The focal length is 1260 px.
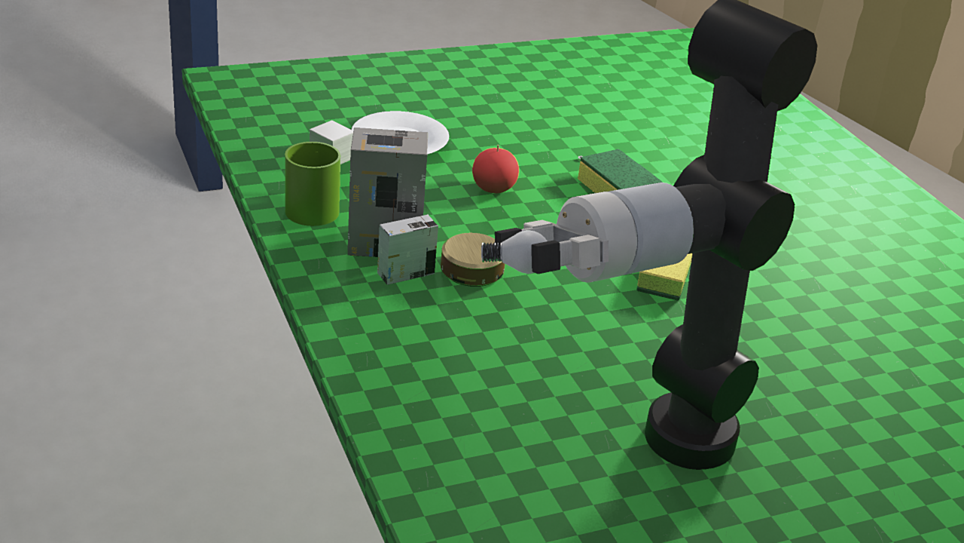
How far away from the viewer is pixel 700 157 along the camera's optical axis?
1146 millimetres

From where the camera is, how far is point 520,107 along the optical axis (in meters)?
2.109

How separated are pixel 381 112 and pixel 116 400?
1.163m

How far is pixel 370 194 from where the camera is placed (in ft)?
5.371

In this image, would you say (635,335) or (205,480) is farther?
(205,480)

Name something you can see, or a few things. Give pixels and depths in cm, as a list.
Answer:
- sponge [613, 172]: 186.5 cm
- can [468, 261]: 163.6 cm

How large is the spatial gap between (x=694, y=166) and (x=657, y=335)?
1.607ft

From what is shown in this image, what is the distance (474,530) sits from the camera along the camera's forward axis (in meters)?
1.282

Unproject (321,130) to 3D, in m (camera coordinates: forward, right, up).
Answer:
(1.883, -0.239, 0.210)

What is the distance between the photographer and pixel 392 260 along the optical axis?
5.311ft

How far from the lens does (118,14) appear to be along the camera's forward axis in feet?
15.061

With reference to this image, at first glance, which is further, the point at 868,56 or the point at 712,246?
the point at 868,56

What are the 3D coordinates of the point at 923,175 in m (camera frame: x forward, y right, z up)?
(4.062, 1.420, 0.309)

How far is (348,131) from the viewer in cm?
188.6

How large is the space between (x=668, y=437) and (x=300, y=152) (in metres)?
0.683

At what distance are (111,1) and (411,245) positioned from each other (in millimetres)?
3464

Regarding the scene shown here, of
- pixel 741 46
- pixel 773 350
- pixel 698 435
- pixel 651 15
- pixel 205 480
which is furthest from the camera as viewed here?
pixel 651 15

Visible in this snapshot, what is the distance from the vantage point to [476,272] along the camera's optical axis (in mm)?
1634
